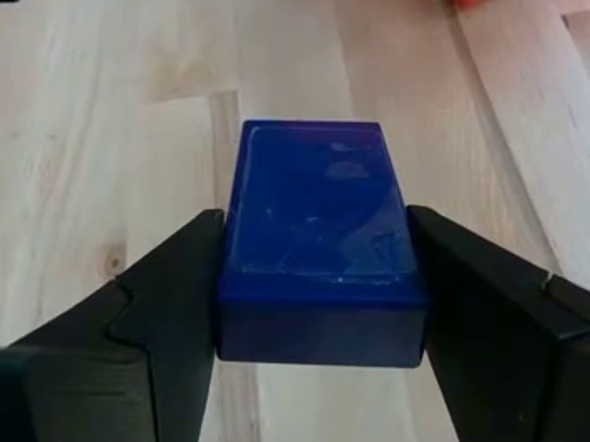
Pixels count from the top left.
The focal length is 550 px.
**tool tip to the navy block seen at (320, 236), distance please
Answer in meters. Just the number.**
0.015

